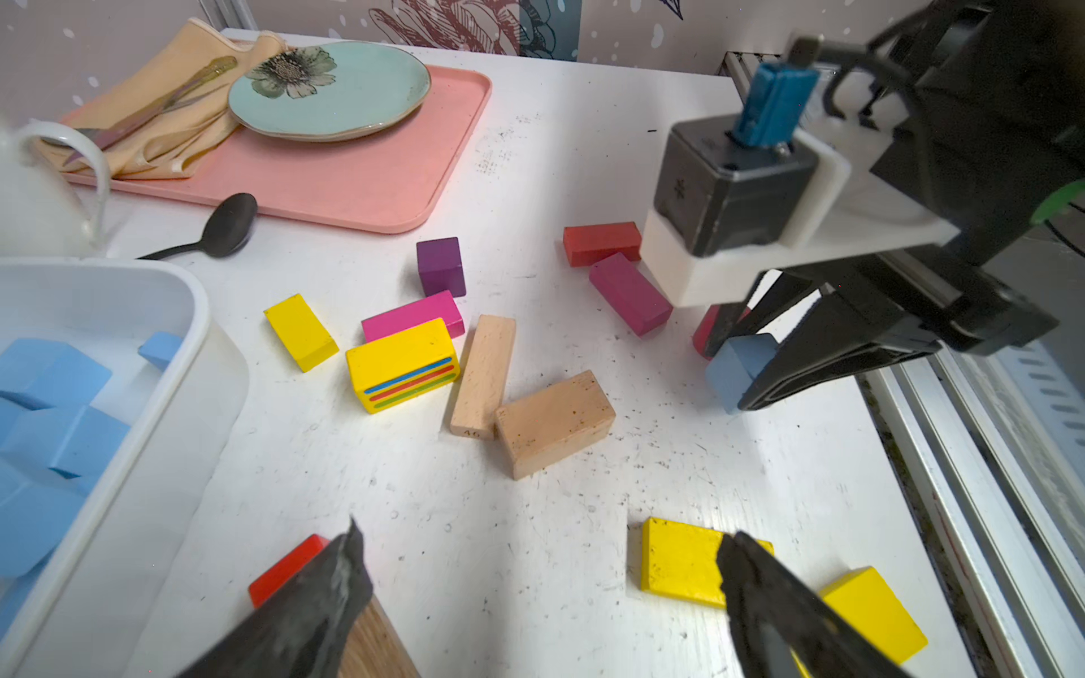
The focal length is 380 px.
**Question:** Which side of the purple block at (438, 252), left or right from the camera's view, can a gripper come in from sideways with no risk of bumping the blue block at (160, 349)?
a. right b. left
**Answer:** a.

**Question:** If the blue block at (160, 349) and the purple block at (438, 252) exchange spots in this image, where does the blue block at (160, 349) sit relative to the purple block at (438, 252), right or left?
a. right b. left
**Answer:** a.

